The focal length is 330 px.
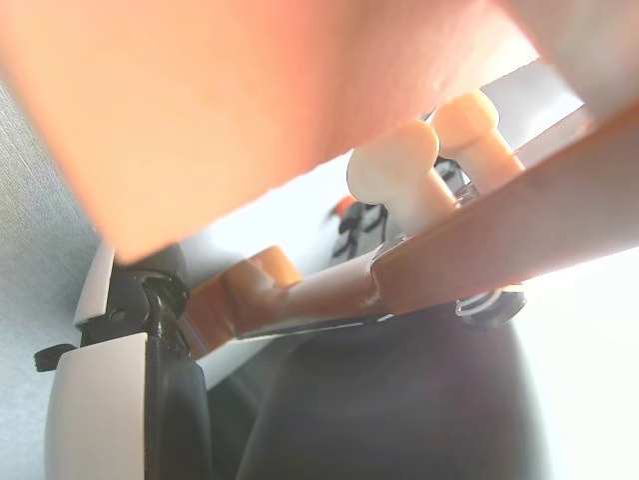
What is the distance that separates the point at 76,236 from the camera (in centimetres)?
15.2

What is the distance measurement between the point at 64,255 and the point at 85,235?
0.047 ft

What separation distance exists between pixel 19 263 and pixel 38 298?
0.031 meters

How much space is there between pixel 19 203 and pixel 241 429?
660 mm

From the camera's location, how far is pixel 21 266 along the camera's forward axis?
142 mm

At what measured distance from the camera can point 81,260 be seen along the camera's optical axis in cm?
16.5

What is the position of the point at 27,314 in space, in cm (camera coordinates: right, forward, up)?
(-16.1, 16.4, -3.0)

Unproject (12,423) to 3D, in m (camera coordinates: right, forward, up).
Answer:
(-0.236, 0.227, -0.121)

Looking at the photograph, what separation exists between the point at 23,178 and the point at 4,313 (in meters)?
0.081

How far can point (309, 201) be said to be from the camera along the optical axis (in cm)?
31.6

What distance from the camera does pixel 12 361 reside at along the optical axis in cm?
18.1

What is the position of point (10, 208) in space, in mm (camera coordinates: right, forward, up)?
(-126, 121, 18)

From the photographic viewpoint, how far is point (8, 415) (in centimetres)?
21.5

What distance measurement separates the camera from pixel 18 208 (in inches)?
4.86

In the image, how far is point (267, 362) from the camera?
729mm

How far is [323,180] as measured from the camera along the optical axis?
1.011ft
